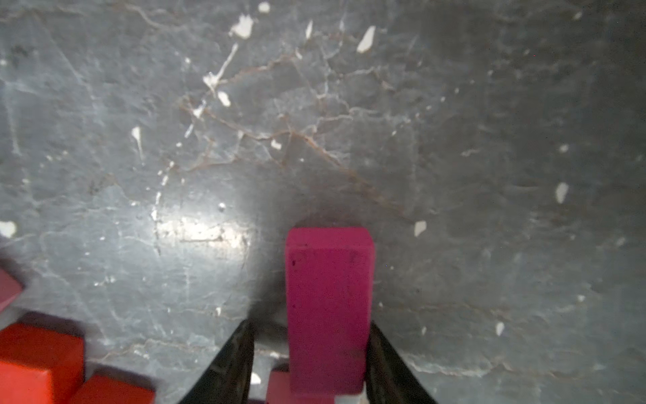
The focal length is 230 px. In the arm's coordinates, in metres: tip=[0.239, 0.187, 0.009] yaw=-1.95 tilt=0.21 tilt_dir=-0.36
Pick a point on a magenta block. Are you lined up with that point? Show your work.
Magenta block: at (328, 298)
Spot straight below the gripper: (312, 331)
Error right in the image: about 0.005 m
Error up in the image: about 0.026 m
Image right, in the arm's axes = (cos(yaw), sin(yaw)) = (cos(-1.95), sin(-1.95)) = (-0.370, -0.929)
Image up, in the arm's axes = (-sin(yaw), cos(yaw)) = (0.929, -0.370)
Move = error right * image right + error up * image up = 0.005 * (-0.370, -0.929) + 0.026 * (0.929, -0.370) = (0.022, -0.014) m
New position = tip + move = (0.239, 0.187) + (0.022, -0.014) = (0.261, 0.173) m
Distance to move = sqrt(0.022^2 + (-0.014)^2) = 0.026 m
Lined up (within 0.02 m)? 0.026 >= 0.02, so no
